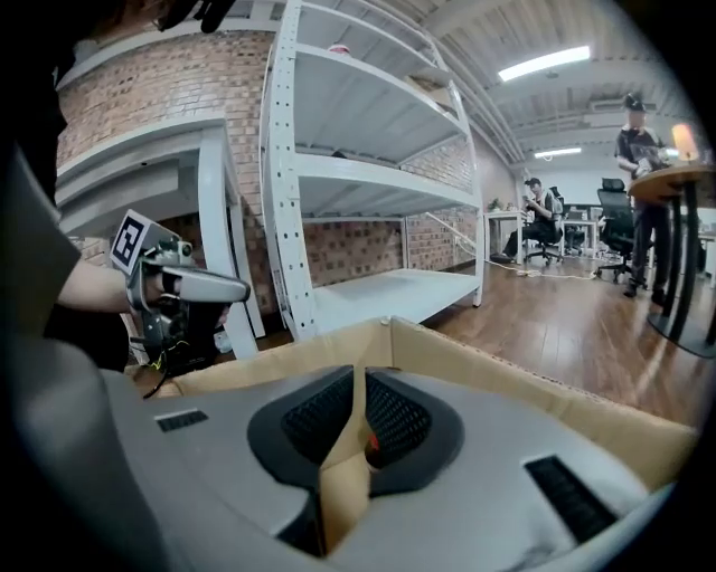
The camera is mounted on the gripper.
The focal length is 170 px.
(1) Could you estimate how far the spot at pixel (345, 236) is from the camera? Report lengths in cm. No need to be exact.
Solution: ~105 cm
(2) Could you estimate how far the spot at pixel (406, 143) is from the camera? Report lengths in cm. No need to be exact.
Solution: ~83 cm
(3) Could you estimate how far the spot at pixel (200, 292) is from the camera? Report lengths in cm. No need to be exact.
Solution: ~13 cm
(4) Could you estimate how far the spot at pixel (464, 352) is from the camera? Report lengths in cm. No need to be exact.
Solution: ~15 cm
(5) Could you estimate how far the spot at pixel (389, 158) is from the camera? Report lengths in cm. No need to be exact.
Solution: ~102 cm
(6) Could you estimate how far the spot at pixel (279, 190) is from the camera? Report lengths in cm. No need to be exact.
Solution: ~28 cm
